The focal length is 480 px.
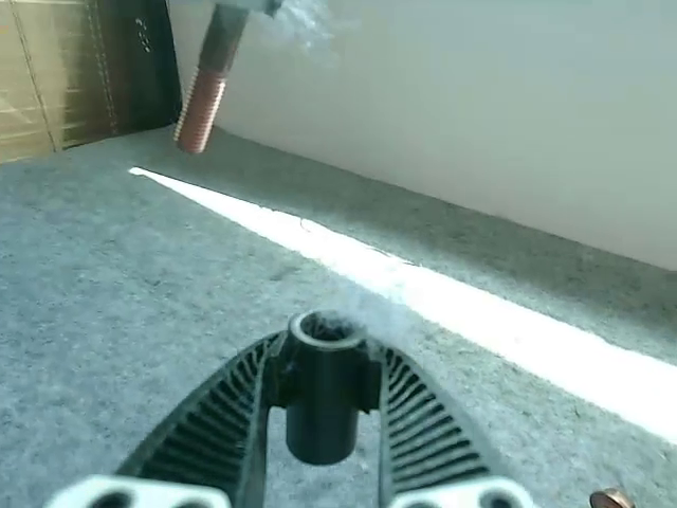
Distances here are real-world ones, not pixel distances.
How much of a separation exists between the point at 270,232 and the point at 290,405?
1.124 feet

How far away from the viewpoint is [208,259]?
1.335 ft

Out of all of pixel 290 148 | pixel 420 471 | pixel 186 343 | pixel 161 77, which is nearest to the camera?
pixel 420 471

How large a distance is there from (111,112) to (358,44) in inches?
15.04

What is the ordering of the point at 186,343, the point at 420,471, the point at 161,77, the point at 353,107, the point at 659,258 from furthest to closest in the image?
the point at 161,77 → the point at 353,107 → the point at 659,258 → the point at 186,343 → the point at 420,471

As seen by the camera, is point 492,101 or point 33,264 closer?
point 33,264

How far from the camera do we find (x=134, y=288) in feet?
1.215

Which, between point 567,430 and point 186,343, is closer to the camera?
point 567,430

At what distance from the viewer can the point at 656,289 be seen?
0.390 metres

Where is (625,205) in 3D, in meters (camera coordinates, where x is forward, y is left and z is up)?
(0.420, -0.241, 0.043)

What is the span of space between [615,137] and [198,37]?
0.545 meters

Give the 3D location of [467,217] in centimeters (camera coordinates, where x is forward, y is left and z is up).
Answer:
(49.0, -11.9, 3.8)

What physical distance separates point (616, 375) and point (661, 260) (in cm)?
16.8

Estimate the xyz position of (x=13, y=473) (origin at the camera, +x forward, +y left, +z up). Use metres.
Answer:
(0.234, 0.167, -0.108)

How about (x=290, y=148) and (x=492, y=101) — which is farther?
(x=290, y=148)

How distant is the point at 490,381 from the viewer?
298 millimetres

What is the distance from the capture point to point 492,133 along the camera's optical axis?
46.6cm

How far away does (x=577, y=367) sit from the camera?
31.0 centimetres

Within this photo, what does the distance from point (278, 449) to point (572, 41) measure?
0.384m

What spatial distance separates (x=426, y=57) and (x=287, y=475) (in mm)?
402

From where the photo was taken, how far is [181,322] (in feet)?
1.103

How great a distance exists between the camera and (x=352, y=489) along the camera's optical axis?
0.234 m

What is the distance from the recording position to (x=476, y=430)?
89 millimetres
